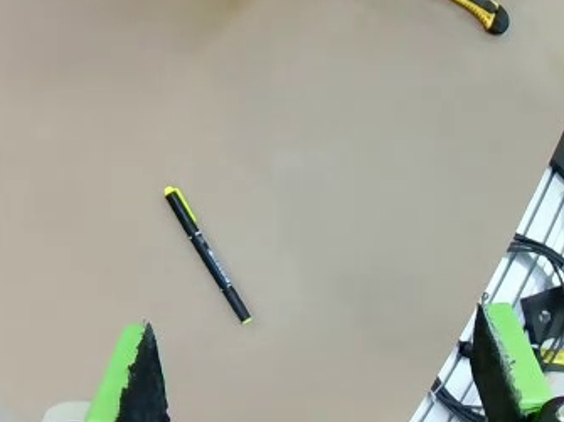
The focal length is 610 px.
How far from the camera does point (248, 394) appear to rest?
501 mm

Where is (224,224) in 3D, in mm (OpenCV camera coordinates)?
(-50, 12, 531)

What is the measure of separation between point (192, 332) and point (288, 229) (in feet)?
0.405

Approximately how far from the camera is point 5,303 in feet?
1.599

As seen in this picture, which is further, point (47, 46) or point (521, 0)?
point (521, 0)

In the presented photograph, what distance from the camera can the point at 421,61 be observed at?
23.47 inches

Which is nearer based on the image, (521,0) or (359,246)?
(359,246)

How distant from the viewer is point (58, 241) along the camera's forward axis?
506 mm

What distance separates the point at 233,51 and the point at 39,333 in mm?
316

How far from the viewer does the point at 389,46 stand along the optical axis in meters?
0.594

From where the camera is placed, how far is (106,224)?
51.5cm

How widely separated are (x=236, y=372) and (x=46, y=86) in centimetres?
31.3

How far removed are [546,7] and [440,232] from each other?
315 mm

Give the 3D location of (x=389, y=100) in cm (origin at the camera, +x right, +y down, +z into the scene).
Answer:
(10.6, -10.8, 58.1)

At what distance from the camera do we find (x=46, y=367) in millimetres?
481

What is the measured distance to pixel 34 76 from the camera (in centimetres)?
53.3

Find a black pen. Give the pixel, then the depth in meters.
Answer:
(207, 256), 0.513 meters

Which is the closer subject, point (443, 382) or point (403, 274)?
point (403, 274)
